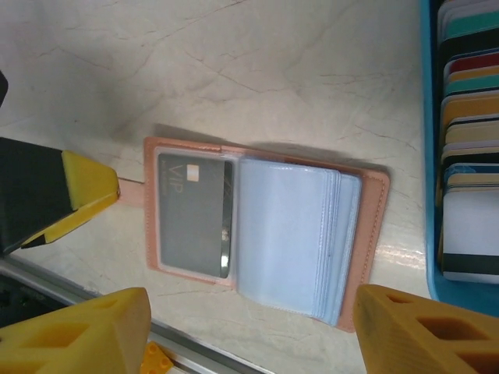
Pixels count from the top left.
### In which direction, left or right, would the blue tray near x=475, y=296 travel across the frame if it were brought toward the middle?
left

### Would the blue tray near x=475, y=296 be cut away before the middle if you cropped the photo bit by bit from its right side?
yes

